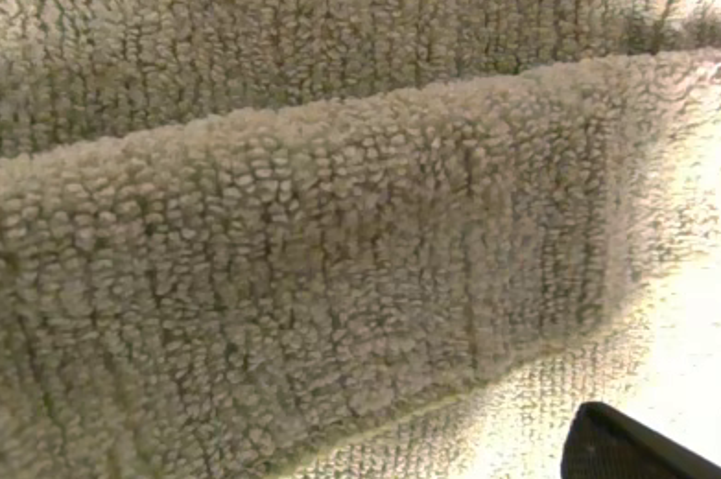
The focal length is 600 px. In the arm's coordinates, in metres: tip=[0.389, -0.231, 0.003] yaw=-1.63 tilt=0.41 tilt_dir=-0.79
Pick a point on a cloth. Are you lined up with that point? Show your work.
Cloth: at (218, 188)
Spot straight below the gripper: (271, 430)
Offset right in the image: about -0.009 m
Offset up in the image: about 0.040 m
Image right, in the arm's axes = (cos(yaw), sin(yaw)) = (cos(-1.63), sin(-1.63)) = (-0.059, -0.998)
Image up, in the arm's axes = (-sin(yaw), cos(yaw)) = (0.998, -0.059)
Move = offset right * image right + offset up * image up = -0.009 * (-0.059, -0.998) + 0.040 * (0.998, -0.059) = (0.040, 0.007) m
New position = tip + move = (0.389, -0.231) + (0.040, 0.007) = (0.429, -0.224) m
Distance to move = sqrt(0.040^2 + 0.007^2) = 0.041 m
Lined up (within 0.02 m)? 0.041 >= 0.02, so no
